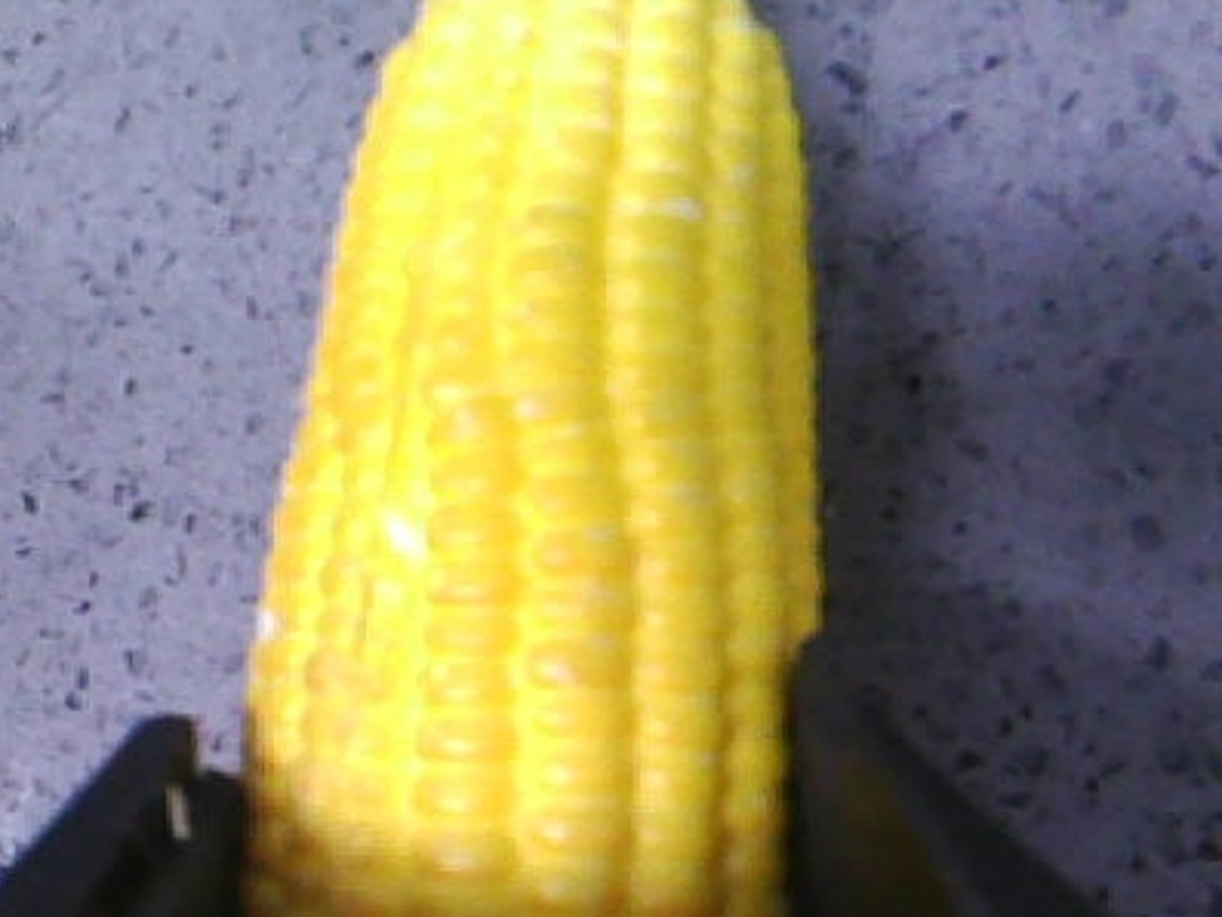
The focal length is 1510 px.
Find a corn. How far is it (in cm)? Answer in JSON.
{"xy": [540, 583], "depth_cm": 11.1}
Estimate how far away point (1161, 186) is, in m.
0.155
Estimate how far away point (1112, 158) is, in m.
0.156
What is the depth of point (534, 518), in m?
0.112
